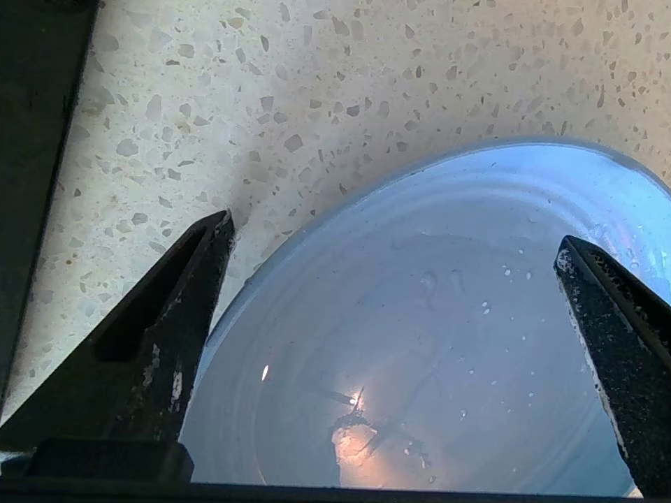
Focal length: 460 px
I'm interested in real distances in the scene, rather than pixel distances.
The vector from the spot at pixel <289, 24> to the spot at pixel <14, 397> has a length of 120 mm.
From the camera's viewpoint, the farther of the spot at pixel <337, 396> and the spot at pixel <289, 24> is the spot at pixel <337, 396>.
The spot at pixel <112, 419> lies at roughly 67 mm from the camera.
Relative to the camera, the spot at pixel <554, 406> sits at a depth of 187 mm.
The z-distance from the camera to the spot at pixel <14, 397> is 122 mm.
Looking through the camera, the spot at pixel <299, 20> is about 114 mm away.
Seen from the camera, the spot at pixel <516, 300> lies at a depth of 164 mm.
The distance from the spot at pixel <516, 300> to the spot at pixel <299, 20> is 118 mm.
